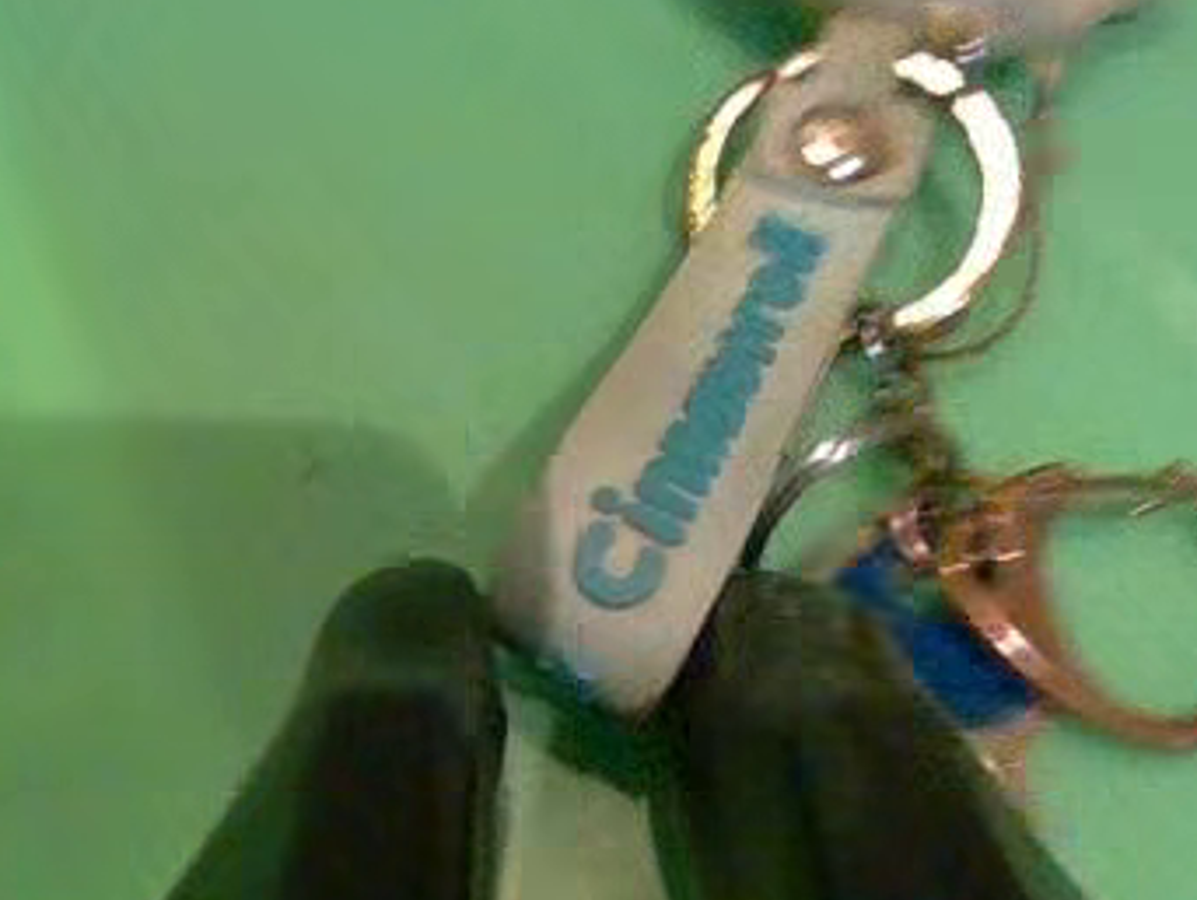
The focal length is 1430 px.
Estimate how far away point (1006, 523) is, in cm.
10.2
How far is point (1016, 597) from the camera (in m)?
0.100
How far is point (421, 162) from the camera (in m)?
0.124
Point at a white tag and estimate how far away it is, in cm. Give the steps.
Position in the image: (631, 530)
Opposite edges: (653, 313), (810, 398)
Apparent size = sqrt((810 - 653)**2 + (398 - 313)**2) = 179 px
Actual size ~ 1.3 cm
Depth = focal length * actual size / apparent size = 1430 * 1.3 / 179 = 10.4 cm
